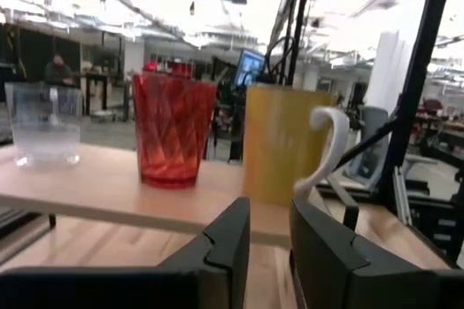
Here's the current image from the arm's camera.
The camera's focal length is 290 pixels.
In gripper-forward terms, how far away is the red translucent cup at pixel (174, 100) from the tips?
about 18.1 cm
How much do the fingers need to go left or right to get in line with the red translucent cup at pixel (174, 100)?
left by 8.2 cm
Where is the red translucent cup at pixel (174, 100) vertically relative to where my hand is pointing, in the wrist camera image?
up by 1.7 cm
